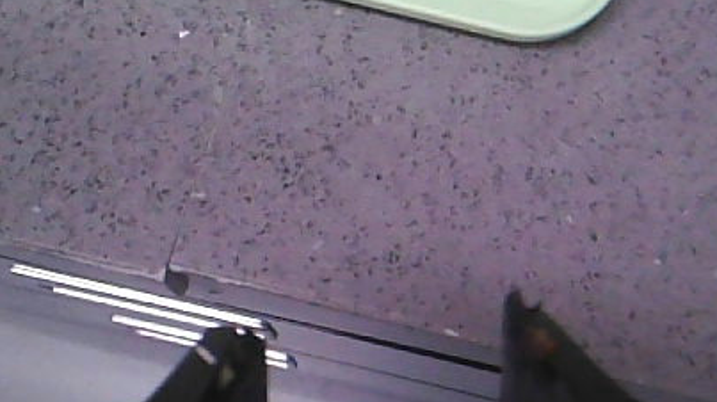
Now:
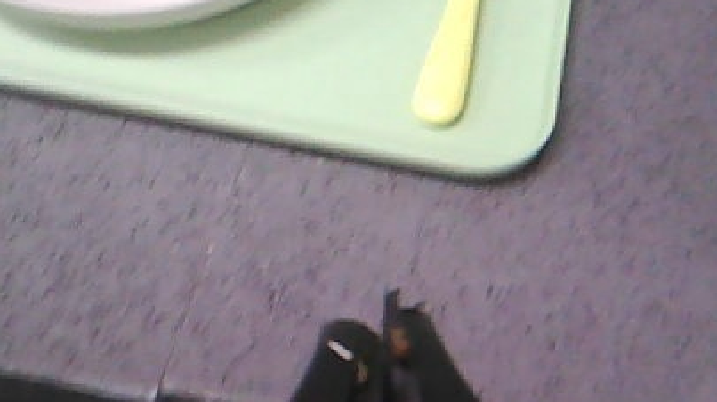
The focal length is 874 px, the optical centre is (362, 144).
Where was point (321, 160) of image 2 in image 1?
[339, 10]
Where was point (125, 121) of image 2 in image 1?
out of view
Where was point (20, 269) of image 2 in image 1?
[1, 132]
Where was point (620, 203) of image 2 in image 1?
[686, 72]
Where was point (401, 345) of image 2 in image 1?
on the gripper
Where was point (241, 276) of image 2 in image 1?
[249, 149]
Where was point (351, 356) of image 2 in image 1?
on the gripper
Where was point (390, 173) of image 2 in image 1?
[422, 27]
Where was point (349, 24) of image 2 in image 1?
out of view
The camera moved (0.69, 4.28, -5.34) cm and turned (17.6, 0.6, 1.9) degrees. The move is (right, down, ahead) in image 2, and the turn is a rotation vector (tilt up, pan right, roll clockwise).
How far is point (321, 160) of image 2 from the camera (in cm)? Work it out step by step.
In image 1: (339, 10)
Lens distortion: small
Without the rotation = (339, 10) rotated by (-17.6, -0.6, -1.9) degrees = (330, 282)
Shift in y = 282 - 160 = 122 px
Pixels from centre = 282 - 144 = 138 px
Depth = (focal length * move down - pixels from centre * move ahead) / shift = (874 * 4.28 - 138 * (-5.34)) / 122 = (3740.72 - (-736.92)) / 122 = 4477.64 / 122 = 36.7 cm
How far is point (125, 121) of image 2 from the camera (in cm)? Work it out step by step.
In image 1: out of view, so can't triangulate
Depth by eye ≈ 38.4 cm
